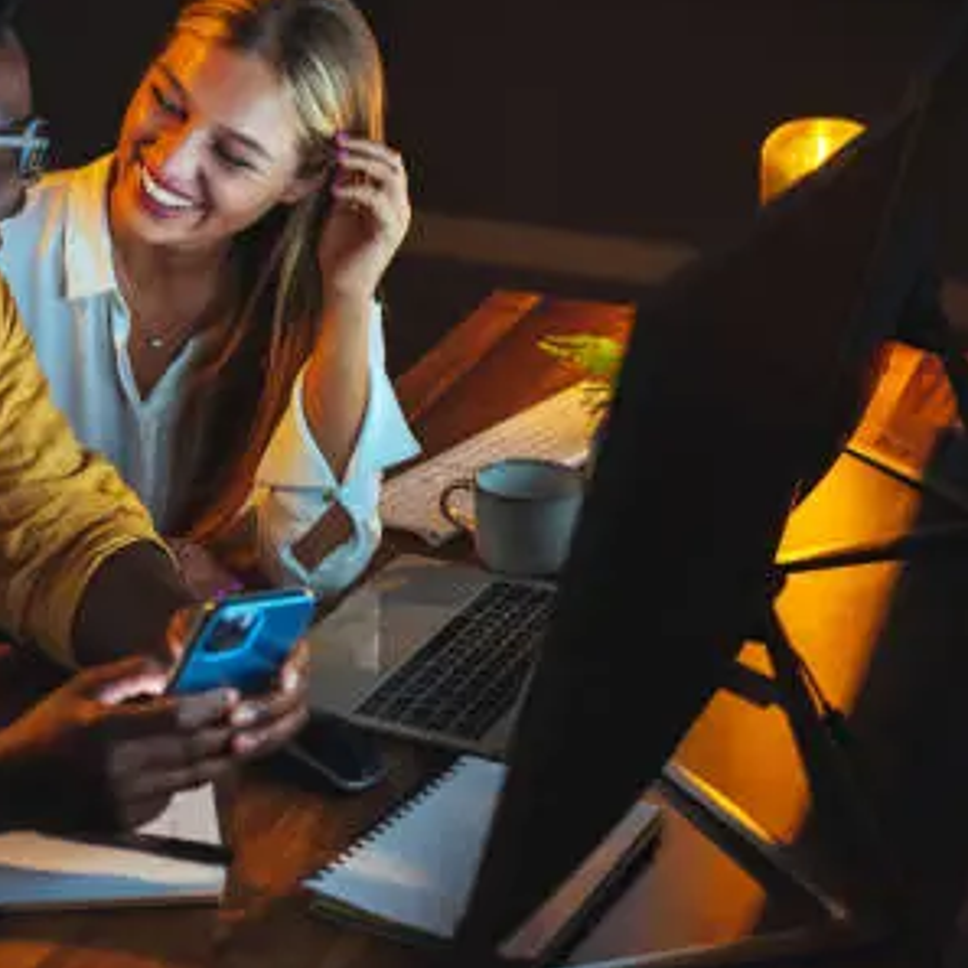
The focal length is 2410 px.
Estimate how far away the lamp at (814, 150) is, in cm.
233.4
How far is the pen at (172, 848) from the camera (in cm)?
151.8
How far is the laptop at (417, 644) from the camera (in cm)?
184.7
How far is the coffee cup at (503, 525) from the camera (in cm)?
200.1
